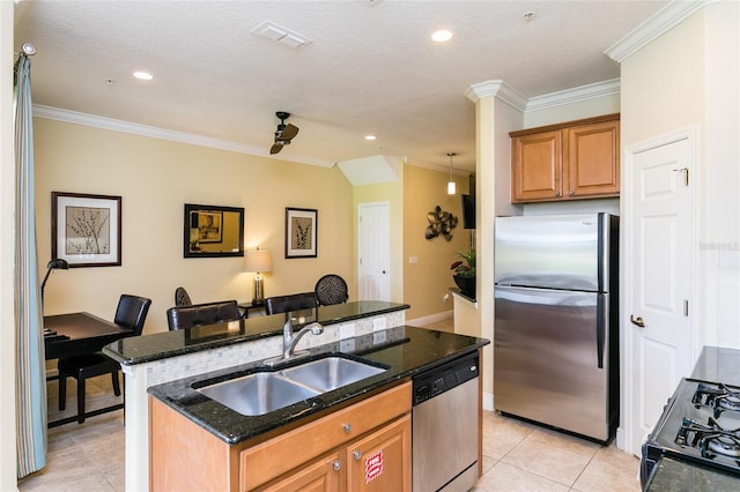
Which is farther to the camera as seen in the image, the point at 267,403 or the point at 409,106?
the point at 409,106

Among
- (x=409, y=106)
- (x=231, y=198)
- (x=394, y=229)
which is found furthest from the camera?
(x=394, y=229)

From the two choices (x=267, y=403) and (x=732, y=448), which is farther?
(x=267, y=403)

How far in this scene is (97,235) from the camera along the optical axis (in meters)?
4.33

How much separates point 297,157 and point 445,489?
5.07 m

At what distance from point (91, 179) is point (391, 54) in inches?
135

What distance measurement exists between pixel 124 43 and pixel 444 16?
6.72 ft

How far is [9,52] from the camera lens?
2027mm

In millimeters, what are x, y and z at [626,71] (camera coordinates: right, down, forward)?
(1746, -1194, 2812)

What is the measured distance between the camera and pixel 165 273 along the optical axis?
485 cm

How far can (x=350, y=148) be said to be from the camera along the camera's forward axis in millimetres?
5844

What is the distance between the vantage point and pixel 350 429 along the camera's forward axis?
159cm

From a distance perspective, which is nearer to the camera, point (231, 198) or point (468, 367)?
point (468, 367)

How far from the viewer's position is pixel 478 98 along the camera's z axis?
11.8ft

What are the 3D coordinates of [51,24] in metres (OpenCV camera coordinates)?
(-1.90, -1.32, 2.46)

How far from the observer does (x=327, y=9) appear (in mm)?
2305

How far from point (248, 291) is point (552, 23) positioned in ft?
15.2

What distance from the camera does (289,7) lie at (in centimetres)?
228

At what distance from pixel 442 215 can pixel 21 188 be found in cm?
596

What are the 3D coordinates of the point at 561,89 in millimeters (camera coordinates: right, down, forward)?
(1646, -1348, 3549)

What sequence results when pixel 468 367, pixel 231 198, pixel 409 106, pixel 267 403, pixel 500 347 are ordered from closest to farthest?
pixel 267 403, pixel 468 367, pixel 500 347, pixel 409 106, pixel 231 198

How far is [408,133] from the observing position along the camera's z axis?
5008 millimetres

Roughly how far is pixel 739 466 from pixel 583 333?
2033 millimetres
